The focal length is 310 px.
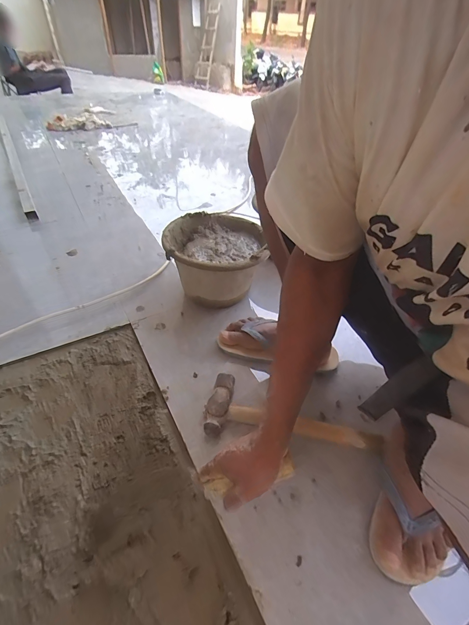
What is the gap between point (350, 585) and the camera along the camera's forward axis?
0.41 metres

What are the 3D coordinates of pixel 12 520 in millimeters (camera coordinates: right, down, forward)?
(-314, 296, 443)

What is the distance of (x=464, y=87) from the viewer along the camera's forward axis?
15.3cm

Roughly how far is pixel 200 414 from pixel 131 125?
224.2 cm

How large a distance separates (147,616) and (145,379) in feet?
1.15

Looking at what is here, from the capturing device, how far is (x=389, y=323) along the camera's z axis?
49.7cm

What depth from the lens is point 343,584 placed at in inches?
16.11

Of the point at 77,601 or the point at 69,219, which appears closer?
the point at 77,601

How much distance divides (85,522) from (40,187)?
4.249ft

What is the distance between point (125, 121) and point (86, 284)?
1843 millimetres

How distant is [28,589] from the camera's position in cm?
39.2

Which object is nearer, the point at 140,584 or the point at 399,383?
the point at 399,383

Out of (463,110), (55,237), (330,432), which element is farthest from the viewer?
(55,237)

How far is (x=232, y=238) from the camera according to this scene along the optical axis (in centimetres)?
79.3

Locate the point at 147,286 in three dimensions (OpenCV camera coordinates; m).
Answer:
(-0.231, -0.069, 0.828)

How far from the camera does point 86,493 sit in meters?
0.47

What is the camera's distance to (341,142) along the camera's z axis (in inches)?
8.60

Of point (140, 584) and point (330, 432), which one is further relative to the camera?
point (330, 432)

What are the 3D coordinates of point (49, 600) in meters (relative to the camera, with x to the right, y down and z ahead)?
(-0.230, 0.357, 0.388)

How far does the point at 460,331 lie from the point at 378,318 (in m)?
0.28

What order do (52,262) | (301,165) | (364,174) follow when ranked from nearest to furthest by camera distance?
(364,174), (301,165), (52,262)

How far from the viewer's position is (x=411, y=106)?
17.1 cm

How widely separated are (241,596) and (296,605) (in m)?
0.07
